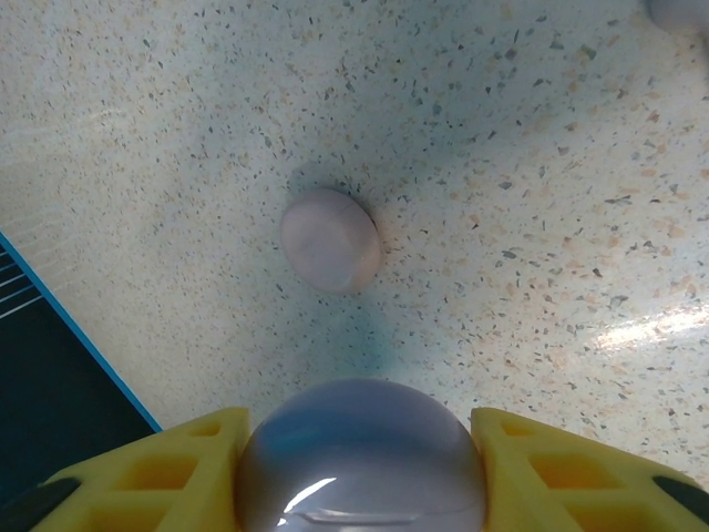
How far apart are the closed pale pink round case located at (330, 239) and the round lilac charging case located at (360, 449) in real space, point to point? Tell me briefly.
Roughly 0.115 m.
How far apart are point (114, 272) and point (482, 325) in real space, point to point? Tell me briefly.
Roughly 0.332 m.
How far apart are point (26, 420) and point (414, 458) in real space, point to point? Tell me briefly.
Roughly 0.631 m.
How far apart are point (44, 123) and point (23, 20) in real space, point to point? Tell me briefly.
Roughly 0.073 m.
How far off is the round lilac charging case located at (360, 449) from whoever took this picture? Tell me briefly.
About 0.075 m from the camera.
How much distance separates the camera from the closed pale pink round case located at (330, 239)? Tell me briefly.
It's 0.181 m away.
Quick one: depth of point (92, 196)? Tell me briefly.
It's 0.332 m away.
